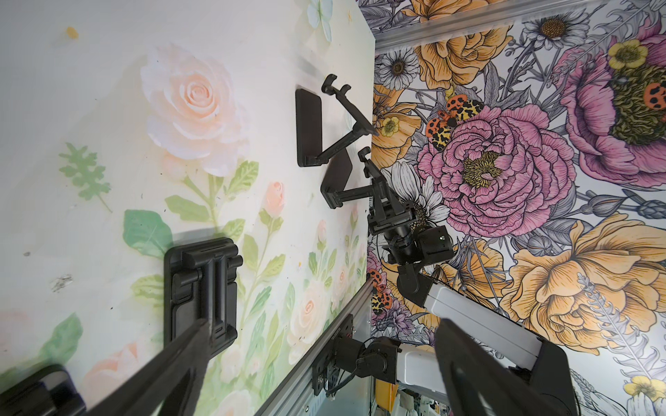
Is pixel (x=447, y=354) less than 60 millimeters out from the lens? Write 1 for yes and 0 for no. 0
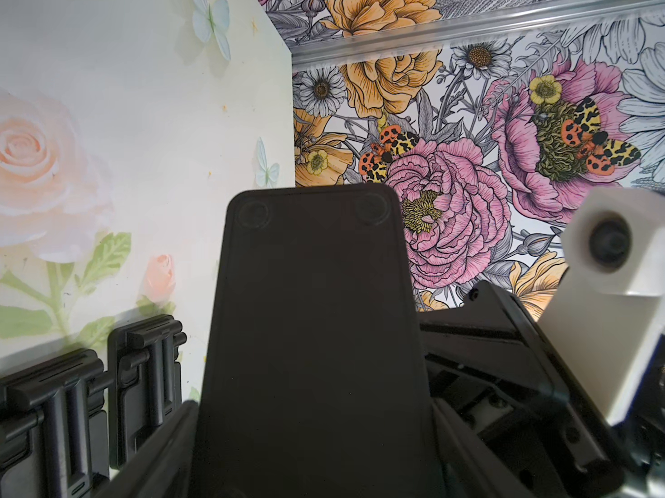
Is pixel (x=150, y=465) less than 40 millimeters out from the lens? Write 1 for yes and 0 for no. 0
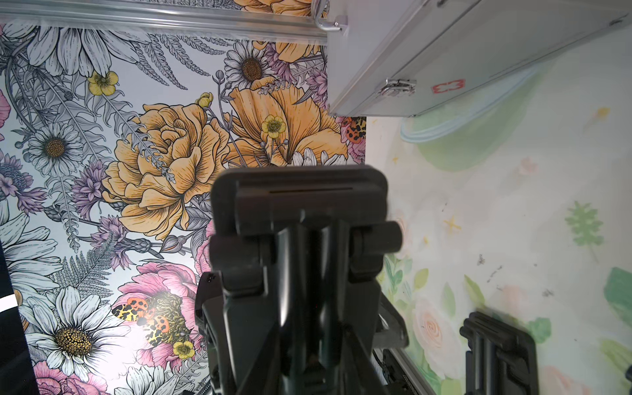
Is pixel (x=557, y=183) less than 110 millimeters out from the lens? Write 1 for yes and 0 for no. 0
